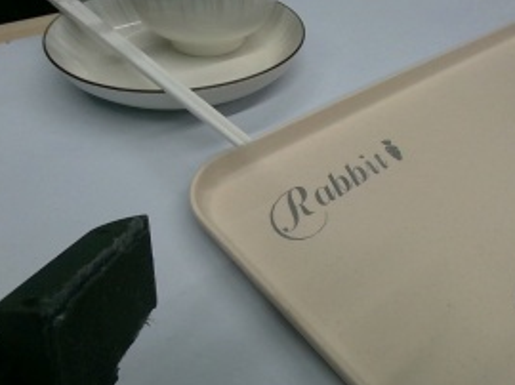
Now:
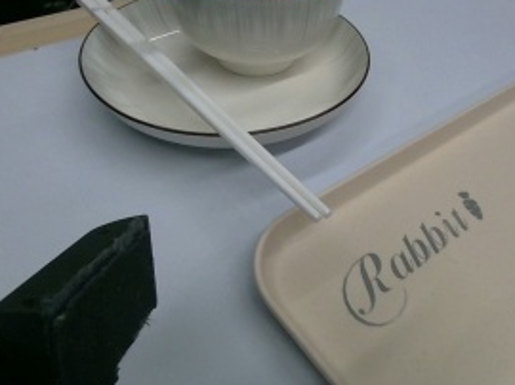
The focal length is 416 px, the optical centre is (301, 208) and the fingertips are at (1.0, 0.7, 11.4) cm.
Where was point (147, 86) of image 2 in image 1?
[108, 66]
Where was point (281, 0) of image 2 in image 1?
out of view
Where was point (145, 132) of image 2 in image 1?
[101, 96]
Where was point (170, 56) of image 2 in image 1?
[127, 37]
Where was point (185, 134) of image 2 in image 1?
[134, 92]
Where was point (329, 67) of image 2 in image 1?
[272, 47]
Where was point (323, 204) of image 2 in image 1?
[254, 144]
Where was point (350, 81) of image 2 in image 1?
[287, 53]
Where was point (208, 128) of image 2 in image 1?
[155, 86]
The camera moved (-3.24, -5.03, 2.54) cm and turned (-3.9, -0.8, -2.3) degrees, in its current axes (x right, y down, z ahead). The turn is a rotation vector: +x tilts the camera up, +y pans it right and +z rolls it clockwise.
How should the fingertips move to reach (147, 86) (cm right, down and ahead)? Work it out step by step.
In image 1: (108, 66)
Lens distortion: small
Without the rotation = (108, 66) rotated by (3.9, 0.8, 2.3) degrees = (117, 27)
Shift in y = 27 − 86 = -59 px
Pixels from centre = 27 − 208 = -181 px
Depth = (focal length × move down − pixels from centre × move ahead) / shift = (416 × (-5.03) − (-181) × 2.54) / (-59) = (-2092.48 − (-459.74)) / (-59) = -1632.74 / (-59) = 27.7 cm
Right of the camera = (x − centre x) × depth / focal length = (147 − 301) × 27.7 / 416 = -10.3 cm
Down from the camera = (y − centre y) × depth / focal length = (86 − 208) × 27.7 / 416 = -8.1 cm
Offset = (right, down, depth) − fingertips = (-10.3, -8.1, 27.7) − (1.0, 0.7, 11.4) = (-11.3, -8.8, 16.3) cm
Between the fingers? no
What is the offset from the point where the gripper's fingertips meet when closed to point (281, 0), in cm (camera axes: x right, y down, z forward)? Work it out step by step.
In image 1: out of view, so can't triangulate
Depth ≈ 21.8 cm
Right of the camera = (x − centre x) × depth / focal length = (281 − 301) × 21.8 / 416 = -1.0 cm
Down from the camera = (y − centre y) × depth / focal length = (0 − 208) × 21.8 / 416 = -10.9 cm
Offset = (right, down, depth) − fingertips = (-1.0, -10.9, 21.8) − (1.0, 0.7, 11.4) = (-2.0, -11.6, 10.4) cm
Between the fingers? no
